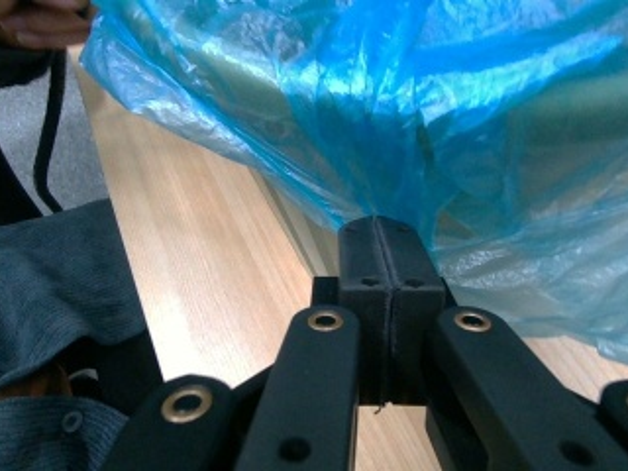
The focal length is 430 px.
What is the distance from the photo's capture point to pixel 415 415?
22.8 cm

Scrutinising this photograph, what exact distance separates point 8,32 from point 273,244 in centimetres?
20.3

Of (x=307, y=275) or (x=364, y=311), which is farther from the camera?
(x=307, y=275)

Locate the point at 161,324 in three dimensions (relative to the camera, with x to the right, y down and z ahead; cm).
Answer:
(-9.8, 5.7, 27.8)

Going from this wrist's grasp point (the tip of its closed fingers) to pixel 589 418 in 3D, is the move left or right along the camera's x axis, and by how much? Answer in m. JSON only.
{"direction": "right", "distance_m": 0.019}

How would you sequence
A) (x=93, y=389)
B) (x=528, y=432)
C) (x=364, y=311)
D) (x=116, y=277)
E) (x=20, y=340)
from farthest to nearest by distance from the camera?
(x=116, y=277), (x=93, y=389), (x=20, y=340), (x=364, y=311), (x=528, y=432)

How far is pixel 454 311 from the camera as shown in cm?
7.4

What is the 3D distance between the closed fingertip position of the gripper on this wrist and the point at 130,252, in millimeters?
246

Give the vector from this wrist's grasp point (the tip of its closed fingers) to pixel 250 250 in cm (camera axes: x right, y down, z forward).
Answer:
(-5.7, 0.4, 18.7)

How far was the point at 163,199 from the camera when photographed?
33.3 centimetres

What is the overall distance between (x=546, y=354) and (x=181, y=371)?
0.21m

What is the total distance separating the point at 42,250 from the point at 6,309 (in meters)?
0.06

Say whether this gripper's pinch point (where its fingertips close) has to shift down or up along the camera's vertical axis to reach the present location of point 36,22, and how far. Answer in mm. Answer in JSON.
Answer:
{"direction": "up", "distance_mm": 129}

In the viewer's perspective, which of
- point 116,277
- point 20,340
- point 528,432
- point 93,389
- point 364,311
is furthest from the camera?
point 116,277

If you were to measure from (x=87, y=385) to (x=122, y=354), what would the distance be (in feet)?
0.11

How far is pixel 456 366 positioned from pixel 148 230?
295 millimetres

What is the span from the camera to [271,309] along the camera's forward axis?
27.4cm

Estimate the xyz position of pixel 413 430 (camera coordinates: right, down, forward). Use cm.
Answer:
(5.3, 10.4, 22.4)

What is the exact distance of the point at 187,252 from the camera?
1.002ft

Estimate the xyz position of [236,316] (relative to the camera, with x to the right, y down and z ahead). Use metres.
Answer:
(-0.049, 0.052, 0.274)

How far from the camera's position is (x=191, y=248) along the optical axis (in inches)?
12.06

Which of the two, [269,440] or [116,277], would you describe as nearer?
[269,440]

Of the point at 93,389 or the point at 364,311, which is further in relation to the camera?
the point at 93,389

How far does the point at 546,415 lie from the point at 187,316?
0.837 feet

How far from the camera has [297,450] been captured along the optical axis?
1.92 inches

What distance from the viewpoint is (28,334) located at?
0.868ft

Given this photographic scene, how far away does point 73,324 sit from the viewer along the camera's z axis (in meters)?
0.27
